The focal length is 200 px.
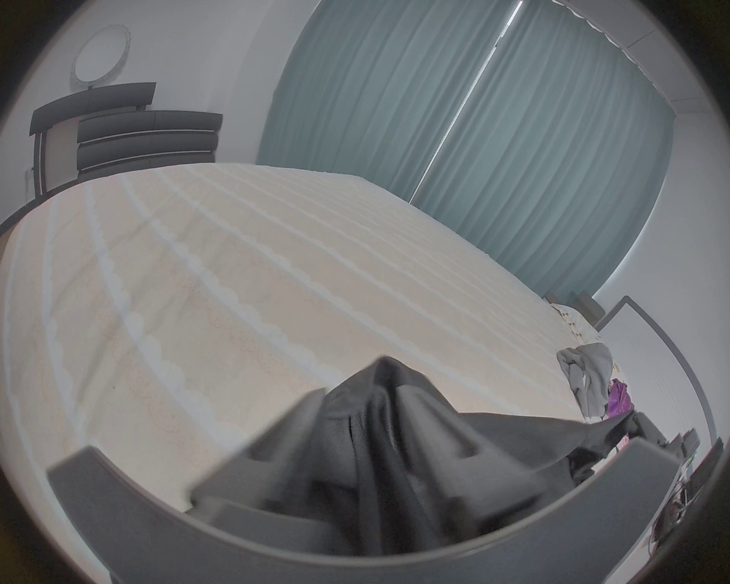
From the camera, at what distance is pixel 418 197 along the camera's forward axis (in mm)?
1316

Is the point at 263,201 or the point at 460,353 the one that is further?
the point at 263,201

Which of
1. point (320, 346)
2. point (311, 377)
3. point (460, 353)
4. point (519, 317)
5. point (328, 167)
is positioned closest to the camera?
point (311, 377)

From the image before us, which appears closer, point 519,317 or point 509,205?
point 519,317

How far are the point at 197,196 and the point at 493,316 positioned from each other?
0.59 metres

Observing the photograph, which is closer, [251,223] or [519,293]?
[251,223]

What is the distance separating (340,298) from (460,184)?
4.534 ft

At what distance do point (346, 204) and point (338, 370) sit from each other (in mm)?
449

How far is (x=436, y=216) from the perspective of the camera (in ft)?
4.36

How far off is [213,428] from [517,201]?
1.63 meters

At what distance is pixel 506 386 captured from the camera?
0.702 feet

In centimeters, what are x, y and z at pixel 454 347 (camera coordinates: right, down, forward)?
(11.3, 6.9, 23.1)

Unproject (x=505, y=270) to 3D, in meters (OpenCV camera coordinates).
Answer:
(0.755, -0.117, 0.919)

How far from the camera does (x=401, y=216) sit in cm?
67.9

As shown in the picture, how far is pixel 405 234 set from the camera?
0.51 m

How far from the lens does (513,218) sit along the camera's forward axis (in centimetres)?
111.1

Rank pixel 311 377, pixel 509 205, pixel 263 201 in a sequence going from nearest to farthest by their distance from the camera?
pixel 311 377, pixel 263 201, pixel 509 205

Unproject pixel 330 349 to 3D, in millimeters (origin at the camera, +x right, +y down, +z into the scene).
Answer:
(-28, 48, 161)

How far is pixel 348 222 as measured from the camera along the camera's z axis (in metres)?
0.39

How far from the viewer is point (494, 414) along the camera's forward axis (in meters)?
0.12

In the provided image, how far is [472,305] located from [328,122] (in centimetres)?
174.4

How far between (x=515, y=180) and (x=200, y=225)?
1.59 m

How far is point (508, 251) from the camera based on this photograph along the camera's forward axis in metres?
1.22
